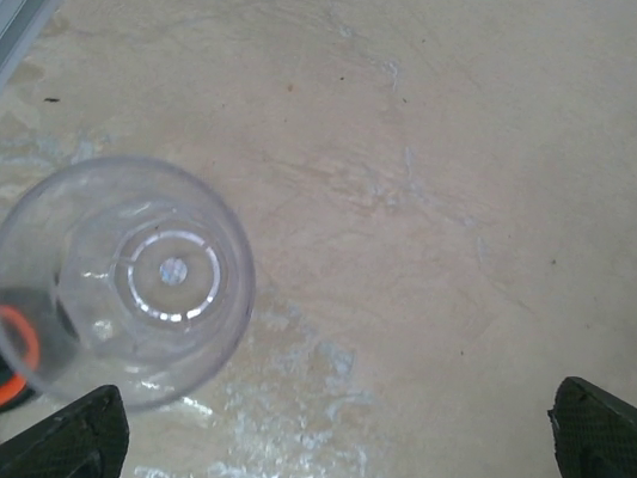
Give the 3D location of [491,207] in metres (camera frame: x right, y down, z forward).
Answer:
(0.099, -0.018, 0.262)

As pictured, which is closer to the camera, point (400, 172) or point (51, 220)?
point (51, 220)

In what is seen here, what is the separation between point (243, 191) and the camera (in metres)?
0.247

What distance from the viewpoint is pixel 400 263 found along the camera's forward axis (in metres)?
0.255

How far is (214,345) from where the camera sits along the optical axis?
239mm

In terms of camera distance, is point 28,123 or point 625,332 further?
point 625,332

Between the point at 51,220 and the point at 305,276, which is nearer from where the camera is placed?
the point at 51,220

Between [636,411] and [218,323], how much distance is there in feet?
0.647

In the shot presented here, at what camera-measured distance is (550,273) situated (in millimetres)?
264

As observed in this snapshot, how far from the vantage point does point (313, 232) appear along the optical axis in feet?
0.822

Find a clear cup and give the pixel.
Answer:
[120,281]

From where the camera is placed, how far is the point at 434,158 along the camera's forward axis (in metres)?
0.260

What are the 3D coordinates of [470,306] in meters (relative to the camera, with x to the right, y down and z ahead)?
(0.085, 0.038, 0.258)

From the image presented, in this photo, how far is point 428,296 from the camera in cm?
25.6

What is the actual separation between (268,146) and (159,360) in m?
0.124

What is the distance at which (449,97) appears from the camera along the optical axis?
0.263 m

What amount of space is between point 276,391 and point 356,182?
0.119 meters

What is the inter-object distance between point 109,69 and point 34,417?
17.9cm
